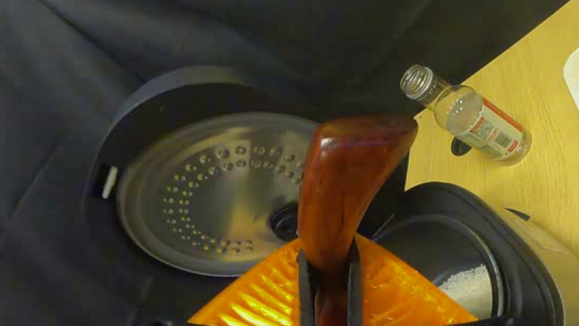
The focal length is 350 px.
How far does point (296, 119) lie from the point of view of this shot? The estimated depth of point (296, 119) from the camera is 21.2 centimeters.
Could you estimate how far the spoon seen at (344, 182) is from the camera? The depth at the spoon seen at (344, 182) is 10.1 centimeters.
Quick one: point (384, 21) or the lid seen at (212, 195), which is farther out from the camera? Seen from the camera, of the lid seen at (212, 195) and point (384, 21) the further one is point (384, 21).
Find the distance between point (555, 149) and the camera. From where the picture was taken, point (555, 149) is about 32.8 centimeters away.
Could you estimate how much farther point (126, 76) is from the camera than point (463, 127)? Taking point (463, 127) as the reference, point (126, 76) is farther away by 51.6 centimeters.
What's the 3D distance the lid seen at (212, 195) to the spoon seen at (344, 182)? distance from the lid seen at (212, 195) to the spoon seen at (344, 182) is roughly 16.4 centimeters
